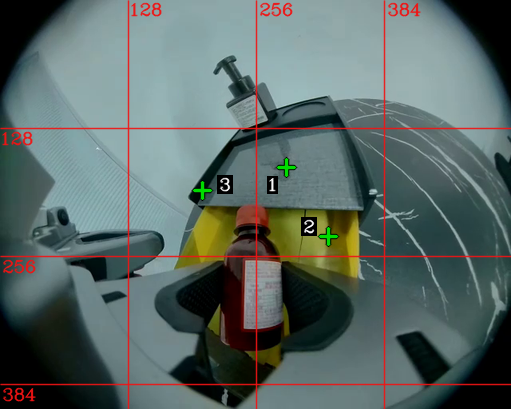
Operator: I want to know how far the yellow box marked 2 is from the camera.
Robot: 118 mm
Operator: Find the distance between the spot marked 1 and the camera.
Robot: 130 mm
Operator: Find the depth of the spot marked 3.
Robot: 180 mm
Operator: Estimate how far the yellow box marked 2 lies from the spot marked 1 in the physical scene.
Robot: 89 mm
